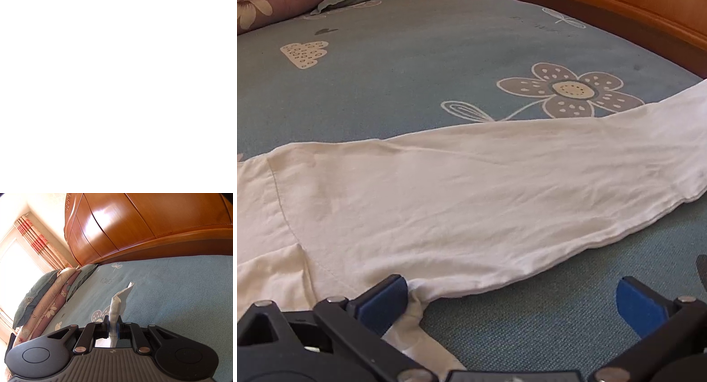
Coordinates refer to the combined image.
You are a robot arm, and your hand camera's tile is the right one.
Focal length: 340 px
Prompt: Which object, the bed @ (409,76) or the white long-sleeved shirt @ (435,188), has more distance to the camera?
Response: The bed.

Prompt: Which object, the surface at (296,98) or the surface at (414,274), has more distance to the camera?
Response: The surface at (296,98).

Prompt: Which object, the surface at (348,366) or the surface at (580,335), has more distance to the camera?
Response: The surface at (580,335).

Prompt: Which object, the surface at (462,264) or the surface at (597,132), has more distance to the camera?
Response: The surface at (597,132).

Prompt: Please report the distance between the lens and the surface at (488,292). Use centimeters. Roughly is fine.
Response: 16 cm.

Prompt: Distance from the white long-sleeved shirt @ (435,188) to the bed @ (409,76)? Use centimeters. Roughly is fine.
Response: 19 cm.

